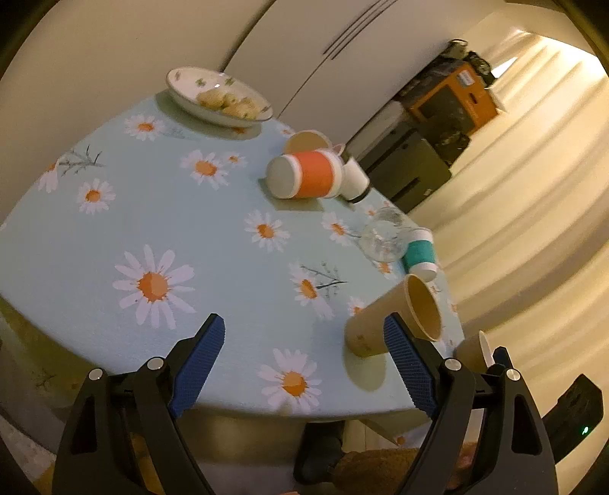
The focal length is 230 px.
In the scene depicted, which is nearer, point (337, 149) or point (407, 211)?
point (337, 149)

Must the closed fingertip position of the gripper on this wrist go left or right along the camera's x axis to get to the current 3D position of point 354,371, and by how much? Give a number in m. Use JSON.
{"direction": "right", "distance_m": 0.051}

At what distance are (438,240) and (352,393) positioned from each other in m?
1.236

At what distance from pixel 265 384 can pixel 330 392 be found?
0.219ft

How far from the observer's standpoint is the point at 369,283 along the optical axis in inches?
12.83

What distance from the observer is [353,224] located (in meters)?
0.392

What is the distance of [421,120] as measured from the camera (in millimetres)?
1126

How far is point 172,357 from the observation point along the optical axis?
0.076 metres

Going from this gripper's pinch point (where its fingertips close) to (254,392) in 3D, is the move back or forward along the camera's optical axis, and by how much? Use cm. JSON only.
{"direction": "forward", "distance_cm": 2.1}

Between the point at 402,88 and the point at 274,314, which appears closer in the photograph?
the point at 274,314

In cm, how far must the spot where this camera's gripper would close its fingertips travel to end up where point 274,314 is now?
8.0

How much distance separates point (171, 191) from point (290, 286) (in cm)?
15.5

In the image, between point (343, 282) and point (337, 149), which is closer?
point (343, 282)

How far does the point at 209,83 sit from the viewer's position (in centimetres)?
34.3

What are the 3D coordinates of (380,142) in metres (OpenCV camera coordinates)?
(0.471, -0.701, 1.303)

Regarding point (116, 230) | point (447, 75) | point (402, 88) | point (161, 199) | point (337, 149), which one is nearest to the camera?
point (116, 230)

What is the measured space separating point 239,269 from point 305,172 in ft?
0.473

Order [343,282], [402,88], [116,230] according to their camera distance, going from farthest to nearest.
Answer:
[402,88] → [343,282] → [116,230]

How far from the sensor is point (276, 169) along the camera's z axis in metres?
0.277

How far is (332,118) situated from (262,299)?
1.591 meters

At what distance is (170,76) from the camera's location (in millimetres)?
247

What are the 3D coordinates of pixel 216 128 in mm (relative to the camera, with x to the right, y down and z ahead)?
(-135, -191, 301)

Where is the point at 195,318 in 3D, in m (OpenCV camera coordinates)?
(-0.082, 0.048, 0.156)

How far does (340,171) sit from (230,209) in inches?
6.54

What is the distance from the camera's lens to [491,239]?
89.1cm

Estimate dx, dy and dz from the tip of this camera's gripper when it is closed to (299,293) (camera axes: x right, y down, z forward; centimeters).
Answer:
(-0.6, 0.5, 10.6)

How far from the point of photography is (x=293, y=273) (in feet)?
0.807
